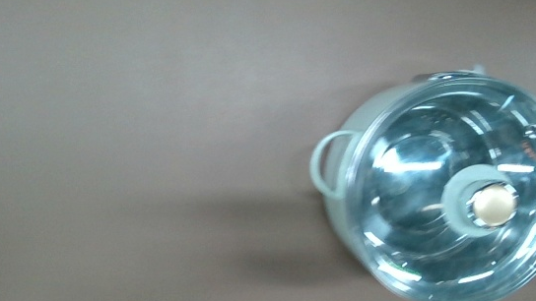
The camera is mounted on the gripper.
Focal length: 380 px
| the beige knob at (495, 203) grip opening | 4.1 centimetres |
| the lid at (461, 193) depth estimate | 34.7 centimetres |
